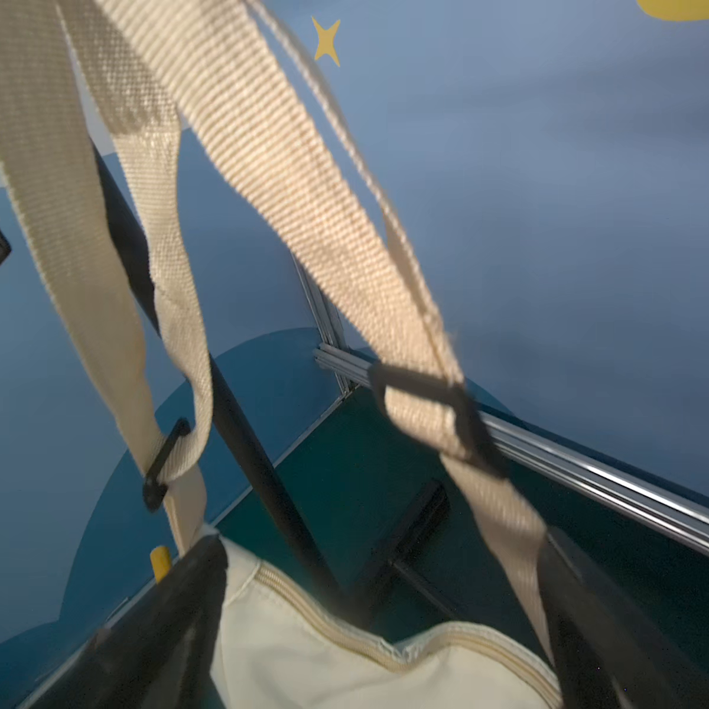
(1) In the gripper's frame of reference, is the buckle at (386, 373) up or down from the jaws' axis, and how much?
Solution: Up by 3 cm.
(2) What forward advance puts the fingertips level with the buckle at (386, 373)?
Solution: 3 cm.
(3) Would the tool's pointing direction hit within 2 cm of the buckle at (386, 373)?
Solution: No.
